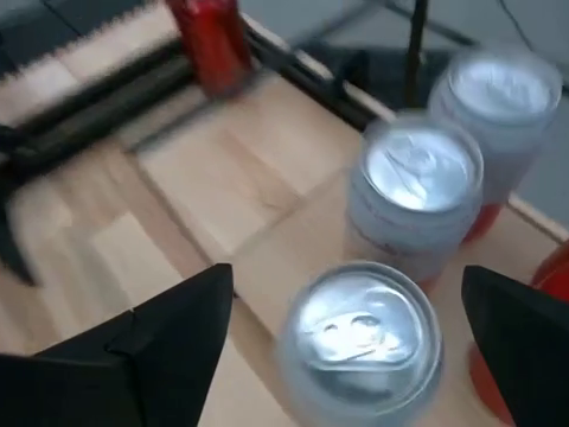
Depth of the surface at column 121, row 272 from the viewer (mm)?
351 mm.
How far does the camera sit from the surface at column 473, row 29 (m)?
1.794 m.
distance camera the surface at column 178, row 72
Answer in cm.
46.1 cm.
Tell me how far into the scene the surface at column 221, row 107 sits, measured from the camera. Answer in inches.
17.5 in.
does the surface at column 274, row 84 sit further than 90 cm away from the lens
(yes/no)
No.
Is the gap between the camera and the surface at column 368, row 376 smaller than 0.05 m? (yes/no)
No.
